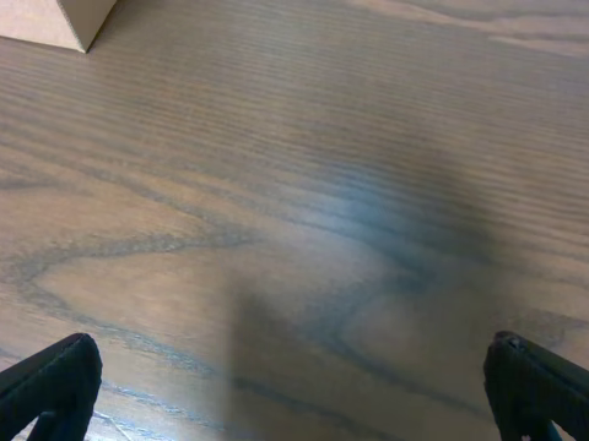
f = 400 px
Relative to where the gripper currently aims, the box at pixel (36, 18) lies 0.14 metres left and 0.08 metres up.
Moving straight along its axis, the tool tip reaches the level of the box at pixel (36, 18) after 0.17 metres.
